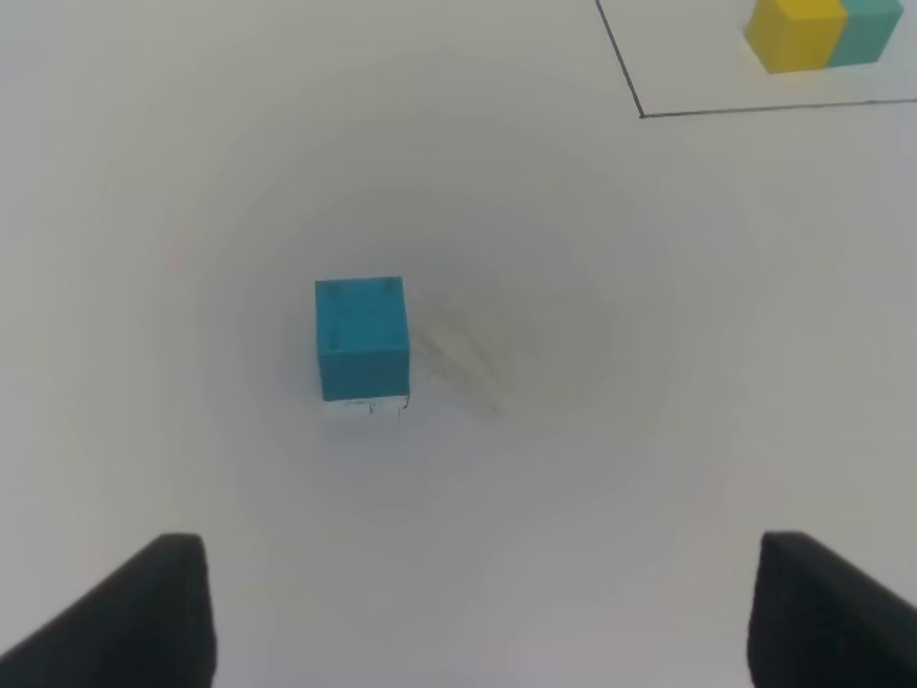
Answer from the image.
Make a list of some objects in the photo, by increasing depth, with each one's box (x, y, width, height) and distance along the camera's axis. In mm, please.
- blue cube: [315, 277, 95, 124]; 362 mm
- teal green cube: [828, 0, 75, 67]; 523 mm
- yellow cube: [746, 0, 102, 73]; 534 mm

